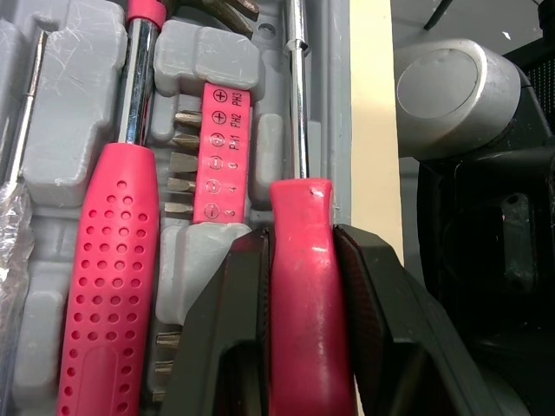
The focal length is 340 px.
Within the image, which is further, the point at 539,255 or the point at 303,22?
the point at 539,255

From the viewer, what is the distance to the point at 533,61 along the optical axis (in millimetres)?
381

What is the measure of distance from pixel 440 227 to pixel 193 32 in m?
0.209

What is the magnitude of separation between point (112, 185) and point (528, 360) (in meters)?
0.240

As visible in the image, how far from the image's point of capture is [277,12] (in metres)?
0.130

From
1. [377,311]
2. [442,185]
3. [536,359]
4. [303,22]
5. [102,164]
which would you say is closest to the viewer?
[377,311]

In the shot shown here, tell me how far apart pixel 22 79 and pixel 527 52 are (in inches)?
19.31

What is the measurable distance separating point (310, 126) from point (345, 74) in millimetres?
23

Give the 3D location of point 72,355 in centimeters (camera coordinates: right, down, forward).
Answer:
(-5.4, 3.8, 8.9)

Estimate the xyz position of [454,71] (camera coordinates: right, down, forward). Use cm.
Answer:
(11.8, -9.2, 22.6)

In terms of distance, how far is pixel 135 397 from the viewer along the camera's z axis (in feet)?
0.299

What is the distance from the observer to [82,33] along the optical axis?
0.102 m

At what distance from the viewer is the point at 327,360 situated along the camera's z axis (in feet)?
0.245

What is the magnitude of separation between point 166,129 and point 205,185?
0.93 inches

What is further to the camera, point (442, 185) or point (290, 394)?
point (442, 185)

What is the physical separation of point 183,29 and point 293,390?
0.111 metres

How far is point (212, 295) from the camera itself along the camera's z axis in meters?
0.068

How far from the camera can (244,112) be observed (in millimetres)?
113

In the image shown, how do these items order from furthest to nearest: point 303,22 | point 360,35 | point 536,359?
point 536,359, point 360,35, point 303,22

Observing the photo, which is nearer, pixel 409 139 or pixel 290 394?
pixel 290 394

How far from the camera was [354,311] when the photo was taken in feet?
0.252

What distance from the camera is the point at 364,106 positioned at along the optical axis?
146 mm

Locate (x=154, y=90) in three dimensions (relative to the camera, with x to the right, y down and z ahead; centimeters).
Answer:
(-4.1, -3.9, 11.3)
